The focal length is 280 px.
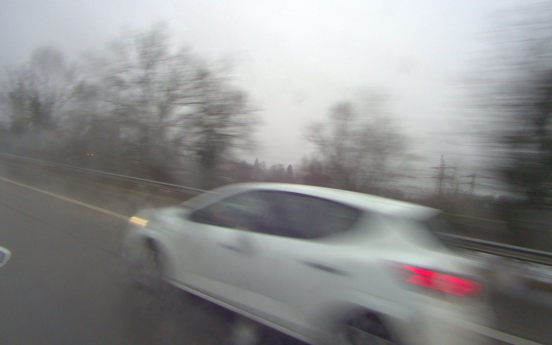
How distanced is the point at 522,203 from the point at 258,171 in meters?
13.6

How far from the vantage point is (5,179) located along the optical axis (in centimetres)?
1314

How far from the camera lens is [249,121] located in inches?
797

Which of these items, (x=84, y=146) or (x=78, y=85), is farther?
(x=84, y=146)

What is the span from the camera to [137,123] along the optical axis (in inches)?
822

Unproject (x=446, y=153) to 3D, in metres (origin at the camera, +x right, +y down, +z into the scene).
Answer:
(6.82, -1.02, 11.47)

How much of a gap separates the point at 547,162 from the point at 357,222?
10.6 meters

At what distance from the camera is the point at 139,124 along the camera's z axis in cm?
2189

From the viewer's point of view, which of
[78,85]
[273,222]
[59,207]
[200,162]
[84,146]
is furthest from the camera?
[84,146]

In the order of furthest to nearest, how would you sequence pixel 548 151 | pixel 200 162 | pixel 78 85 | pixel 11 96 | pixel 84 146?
1. pixel 11 96
2. pixel 84 146
3. pixel 78 85
4. pixel 200 162
5. pixel 548 151

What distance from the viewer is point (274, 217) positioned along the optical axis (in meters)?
2.69

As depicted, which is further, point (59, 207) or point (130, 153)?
point (130, 153)

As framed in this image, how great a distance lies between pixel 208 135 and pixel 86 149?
17.8 m

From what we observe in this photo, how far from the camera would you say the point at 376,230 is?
91.5 inches

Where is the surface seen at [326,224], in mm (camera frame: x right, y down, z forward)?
(402, 352, 2326)

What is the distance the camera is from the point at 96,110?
2773 cm

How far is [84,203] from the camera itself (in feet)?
29.9

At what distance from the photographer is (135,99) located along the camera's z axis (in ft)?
70.1

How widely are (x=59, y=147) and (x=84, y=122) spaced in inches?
277

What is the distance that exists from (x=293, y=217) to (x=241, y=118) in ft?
61.8

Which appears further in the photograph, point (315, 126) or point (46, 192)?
point (315, 126)

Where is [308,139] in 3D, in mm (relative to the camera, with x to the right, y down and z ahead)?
(3909, -4908, 35562)

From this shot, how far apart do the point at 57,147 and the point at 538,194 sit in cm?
3993
